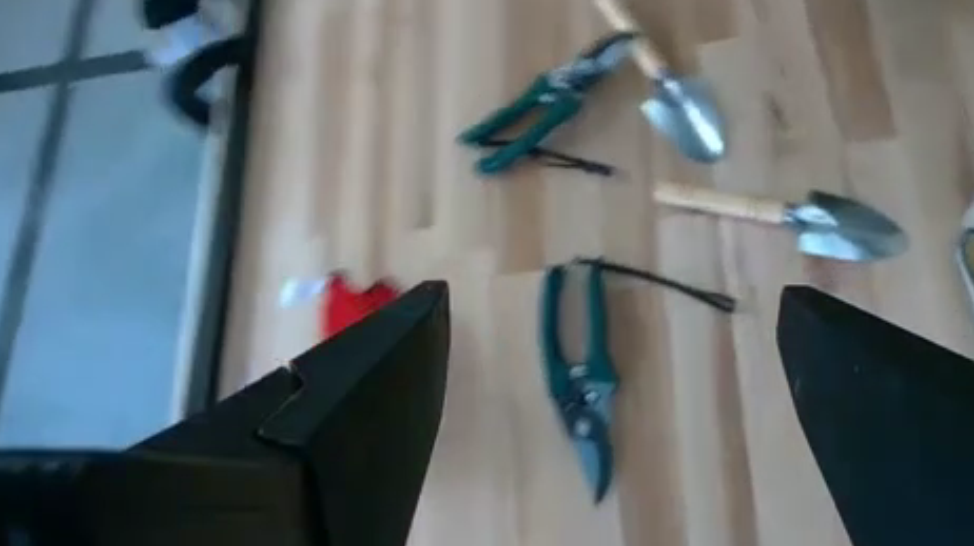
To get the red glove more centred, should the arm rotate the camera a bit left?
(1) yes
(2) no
1
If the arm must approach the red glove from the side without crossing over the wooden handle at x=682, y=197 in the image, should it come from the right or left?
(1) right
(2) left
2
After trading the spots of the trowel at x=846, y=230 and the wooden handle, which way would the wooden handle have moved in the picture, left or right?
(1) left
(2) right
2
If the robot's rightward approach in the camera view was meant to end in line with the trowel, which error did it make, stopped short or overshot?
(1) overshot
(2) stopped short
2
